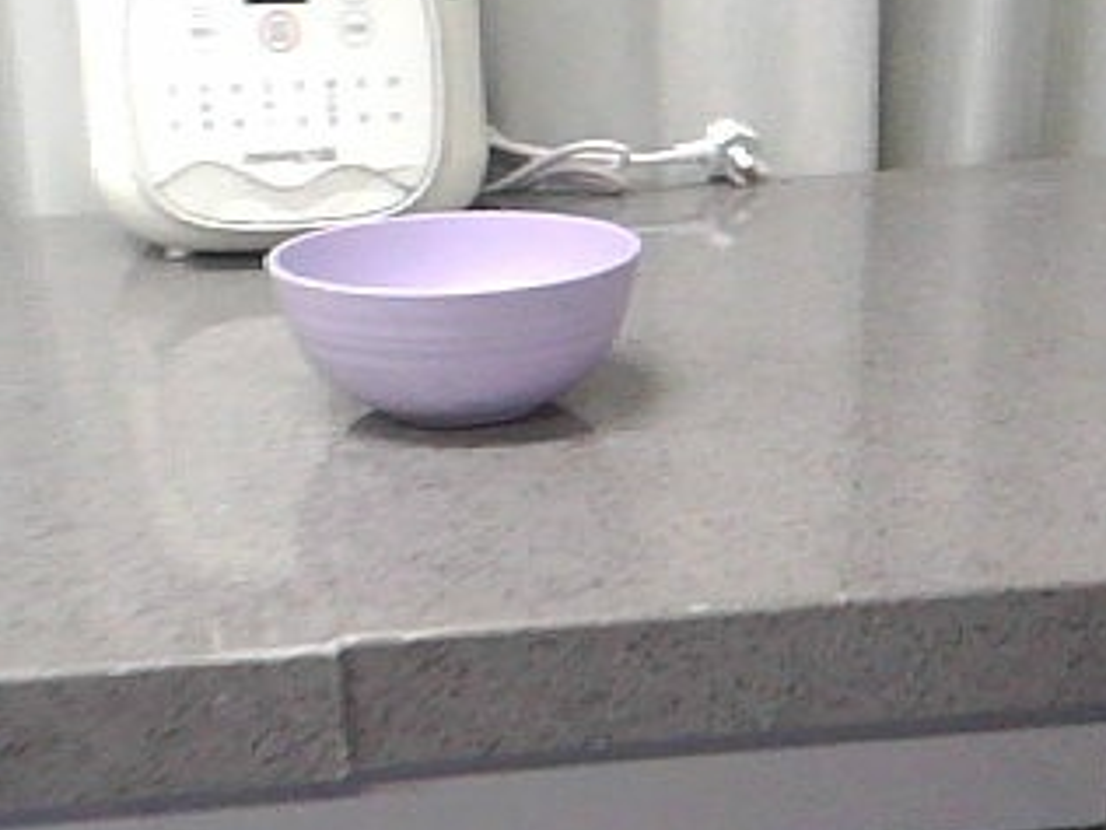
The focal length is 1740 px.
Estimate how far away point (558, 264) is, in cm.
68.1
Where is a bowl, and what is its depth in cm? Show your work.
Location: (453, 320)
Edges: (285, 318), (621, 318)
Size in the image = 621 - 285 = 336 px
True size ≈ 11.7 cm
Distance = focal length × true size / size in the image = 1740 × 11.7 / 336 = 60.6 cm
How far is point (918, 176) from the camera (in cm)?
107.2
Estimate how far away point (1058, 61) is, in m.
1.12
